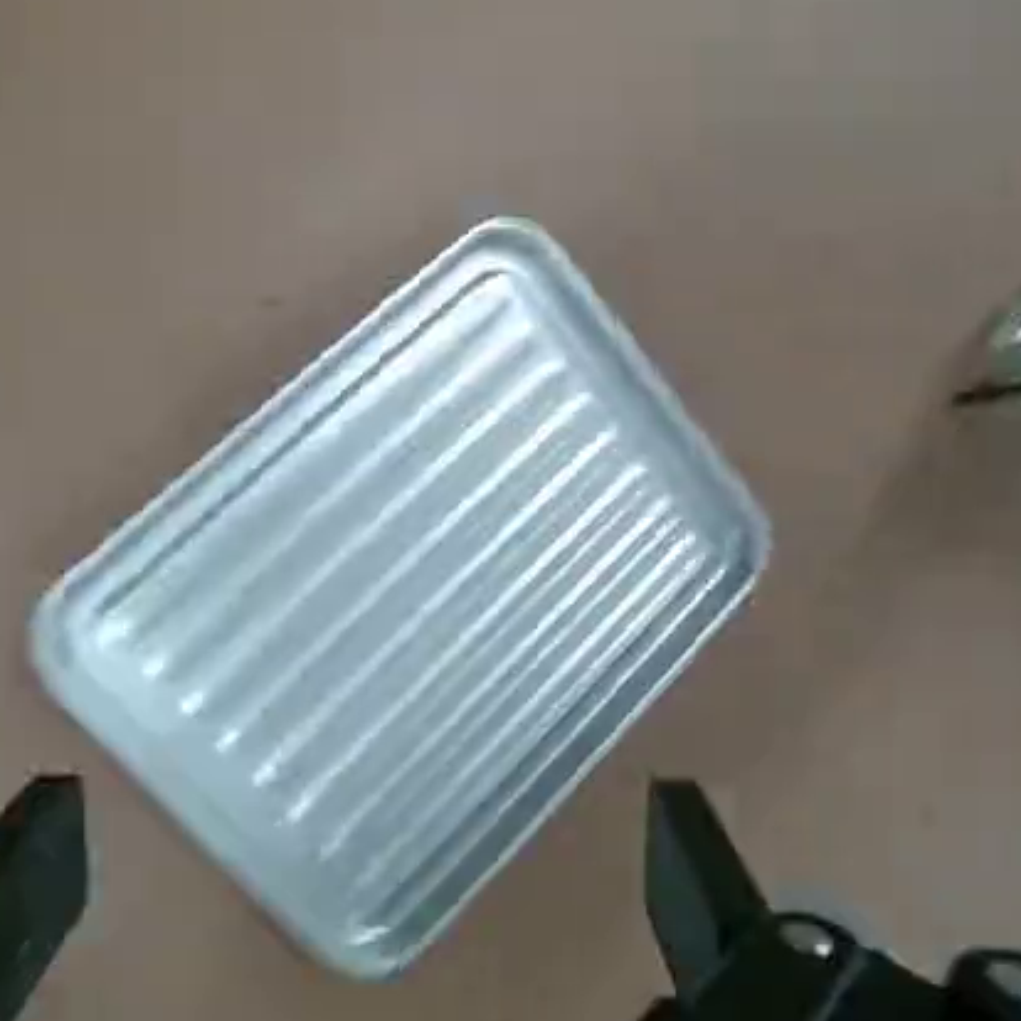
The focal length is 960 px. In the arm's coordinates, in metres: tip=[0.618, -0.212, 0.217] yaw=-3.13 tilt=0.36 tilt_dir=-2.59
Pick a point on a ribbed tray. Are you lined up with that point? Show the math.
Ribbed tray: at (400, 588)
Spot straight below the gripper: (237, 648)
Error right in the picture ~ 0.064 m
Error up in the picture ~ 0.021 m
Picture right, in the arm's axes = (cos(yaw), sin(yaw)) = (cos(-3.13), sin(-3.13)) = (-1.000, -0.012)
Picture up, in the arm's axes = (-sin(yaw), cos(yaw)) = (0.012, -1.000)
Move = error right * picture right + error up * picture up = 0.064 * (-1.000, -0.012) + 0.021 * (0.012, -1.000) = (-0.064, -0.022) m
Goal = tip + move = (0.618, -0.212) + (-0.064, -0.022) = (0.554, -0.234) m
Distance to move = sqrt((-0.064)**2 + (-0.022)**2) = 0.068 m
Lined up (within 0.02 m)? 0.068 >= 0.02, so no
